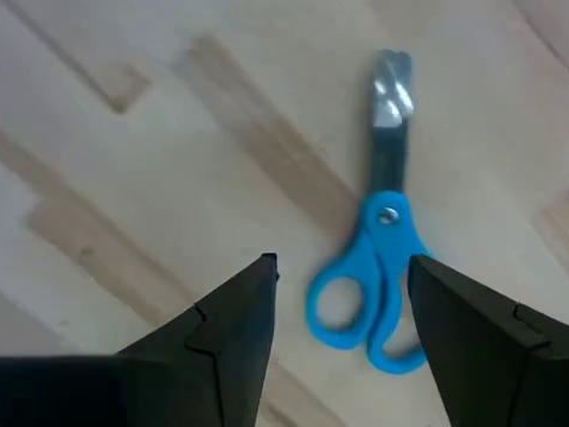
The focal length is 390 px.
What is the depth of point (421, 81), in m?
0.13
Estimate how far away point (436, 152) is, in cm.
13.9
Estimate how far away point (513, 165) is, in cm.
14.1
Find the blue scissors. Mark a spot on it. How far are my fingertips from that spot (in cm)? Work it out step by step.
Where the fingertips would meet: pixel (352, 277), depth ≈ 10.9 cm
Blue scissors: pixel (375, 282), depth ≈ 14.8 cm
Ahead = object depth − fingertip depth = 14.8 − 10.9 = 3.9 cm
Right of the fingertips ≈ 1.3 cm
Down from the fingertips ≈ 0.9 cm
Total distance = √(ahead² + right² + down²) = √(3.9² + 1.3² + 0.9²) = 4.2 cm
